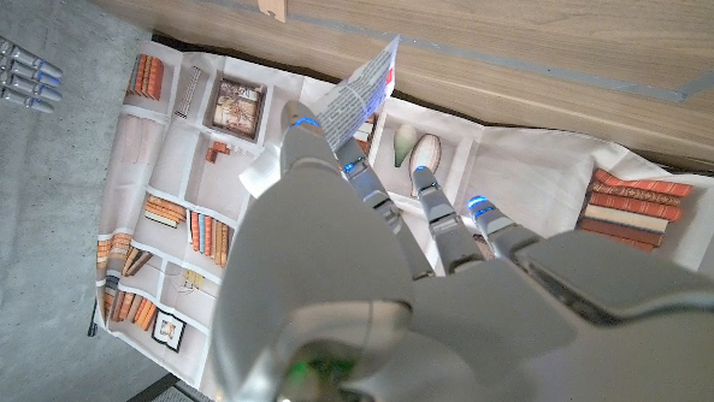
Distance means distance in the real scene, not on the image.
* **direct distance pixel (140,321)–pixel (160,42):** 0.805 m
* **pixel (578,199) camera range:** 0.465 m
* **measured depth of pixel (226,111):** 0.711 m
